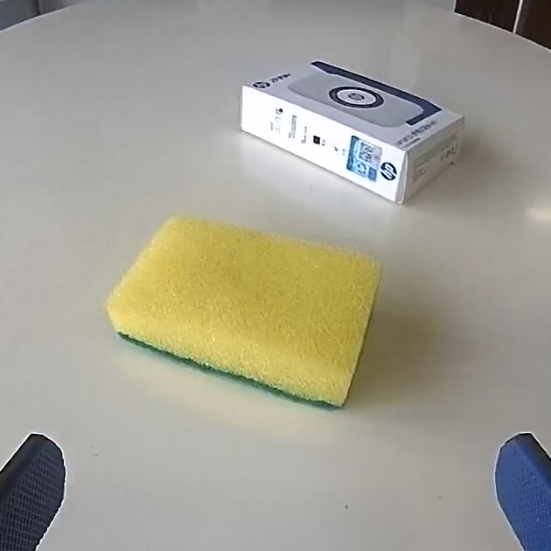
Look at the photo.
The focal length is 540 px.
Input: Once the photo is flipped top to bottom, which side of the frame holds the white box at (389,140), left or right?
Output: right
Input: With col = int(2 * x / width), which index would the white box at (389,140) get, column 1 or column 0?
Output: column 1
